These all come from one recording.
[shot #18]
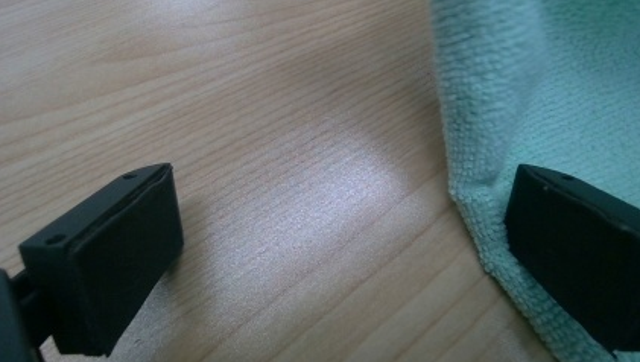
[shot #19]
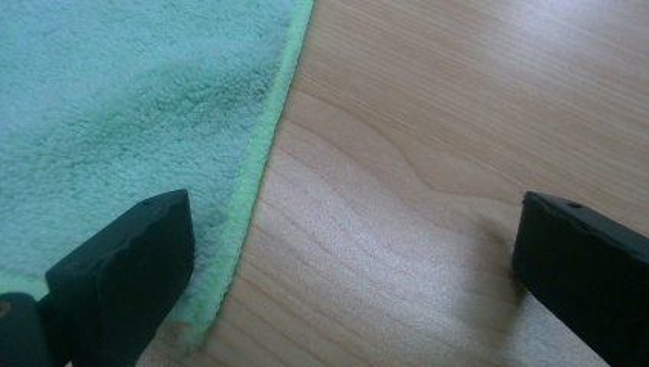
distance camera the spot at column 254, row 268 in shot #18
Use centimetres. 9.2
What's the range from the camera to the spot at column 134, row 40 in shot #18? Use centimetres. 12.3
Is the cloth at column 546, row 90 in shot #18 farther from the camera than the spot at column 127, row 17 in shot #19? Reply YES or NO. NO
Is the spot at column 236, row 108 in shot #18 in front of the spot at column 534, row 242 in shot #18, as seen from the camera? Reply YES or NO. NO
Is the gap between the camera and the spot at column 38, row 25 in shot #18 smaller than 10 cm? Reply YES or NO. NO
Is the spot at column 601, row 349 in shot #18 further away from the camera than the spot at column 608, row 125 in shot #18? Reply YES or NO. NO
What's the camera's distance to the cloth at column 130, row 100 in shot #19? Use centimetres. 10.3
